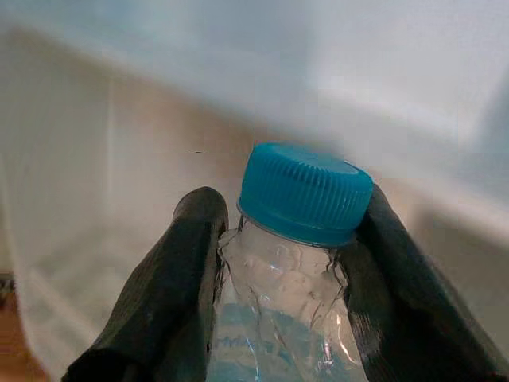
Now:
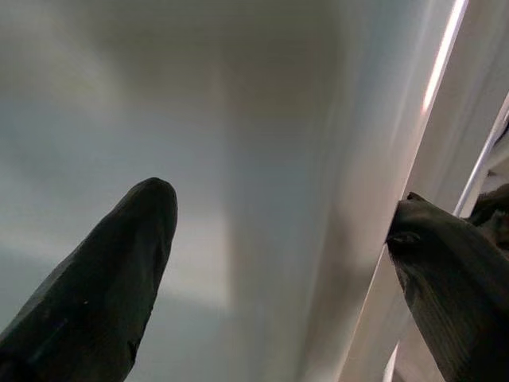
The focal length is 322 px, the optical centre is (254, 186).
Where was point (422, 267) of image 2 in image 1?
on the gripper
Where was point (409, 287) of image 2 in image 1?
on the gripper
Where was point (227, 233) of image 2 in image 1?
out of view
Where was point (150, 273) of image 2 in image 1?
on the gripper
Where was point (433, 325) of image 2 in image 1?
on the gripper
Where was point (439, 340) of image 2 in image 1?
on the gripper
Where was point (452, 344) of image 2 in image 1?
on the gripper
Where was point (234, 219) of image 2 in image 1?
out of view
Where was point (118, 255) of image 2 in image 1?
on the gripper
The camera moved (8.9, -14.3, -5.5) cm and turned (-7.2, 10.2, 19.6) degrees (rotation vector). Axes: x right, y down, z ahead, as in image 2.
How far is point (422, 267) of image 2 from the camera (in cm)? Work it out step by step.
Same point in image 1: it moves with the camera, so can't triangulate
Depth by eye ≈ 7.9 cm
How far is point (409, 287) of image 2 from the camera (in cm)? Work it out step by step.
Same point in image 1: it moves with the camera, so can't triangulate
Depth by eye ≈ 8.4 cm
